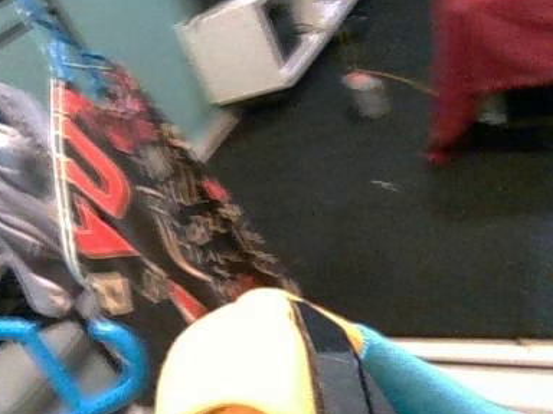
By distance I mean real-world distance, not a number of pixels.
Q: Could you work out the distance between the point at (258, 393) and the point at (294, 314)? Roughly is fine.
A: 19 mm
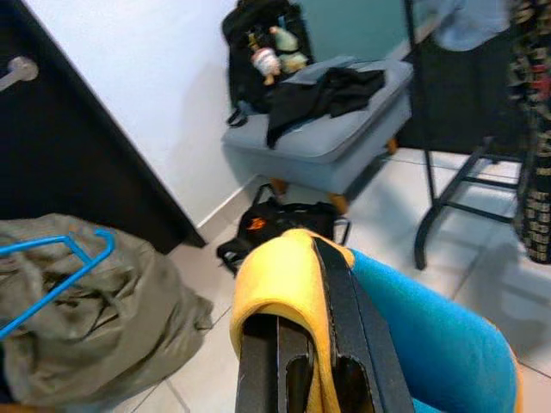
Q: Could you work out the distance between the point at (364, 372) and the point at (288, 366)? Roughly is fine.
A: 14 mm
